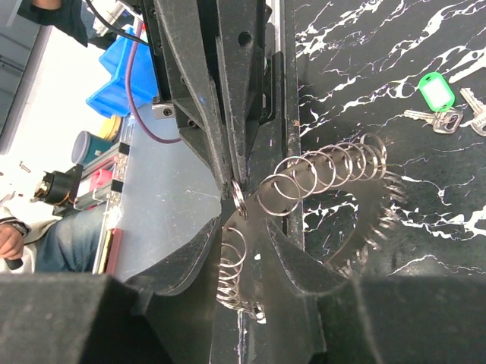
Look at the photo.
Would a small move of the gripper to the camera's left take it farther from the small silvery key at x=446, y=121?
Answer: Yes.
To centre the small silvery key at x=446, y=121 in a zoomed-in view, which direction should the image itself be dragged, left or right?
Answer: Left.
